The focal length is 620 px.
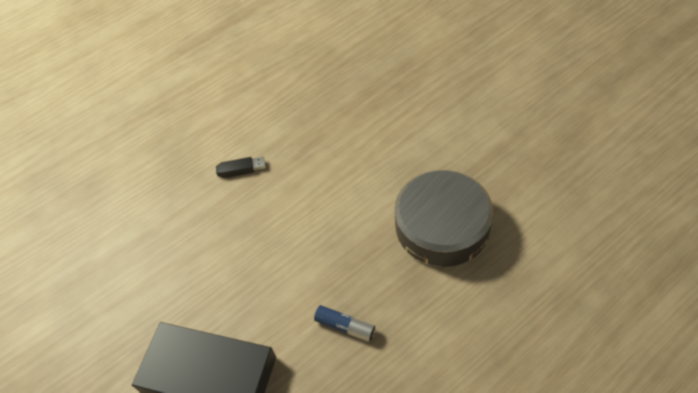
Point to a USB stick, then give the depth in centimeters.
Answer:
(239,167), 60.8 centimeters

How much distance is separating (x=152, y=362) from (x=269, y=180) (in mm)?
206

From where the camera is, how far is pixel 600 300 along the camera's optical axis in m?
0.508

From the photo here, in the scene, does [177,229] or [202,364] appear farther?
[177,229]

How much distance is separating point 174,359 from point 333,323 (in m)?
0.129

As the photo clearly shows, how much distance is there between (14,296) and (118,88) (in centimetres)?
26.1

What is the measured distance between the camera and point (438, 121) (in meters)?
0.633

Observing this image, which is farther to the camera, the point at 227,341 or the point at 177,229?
the point at 177,229

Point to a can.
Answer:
(443, 217)

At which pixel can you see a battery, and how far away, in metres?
[344, 323], 0.501 metres

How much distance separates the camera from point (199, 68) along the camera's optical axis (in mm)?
709

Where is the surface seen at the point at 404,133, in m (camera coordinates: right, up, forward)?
(0.057, 0.064, 0.627)

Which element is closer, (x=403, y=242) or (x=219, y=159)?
(x=403, y=242)

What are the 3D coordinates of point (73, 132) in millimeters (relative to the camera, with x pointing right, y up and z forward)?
(-299, 69, 668)

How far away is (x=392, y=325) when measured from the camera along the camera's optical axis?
51.1 cm

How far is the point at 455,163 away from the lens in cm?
60.1

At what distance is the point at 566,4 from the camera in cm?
71.7

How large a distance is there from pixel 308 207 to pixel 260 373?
0.561 feet

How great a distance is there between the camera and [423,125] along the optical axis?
0.631m

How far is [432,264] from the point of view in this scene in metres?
0.533
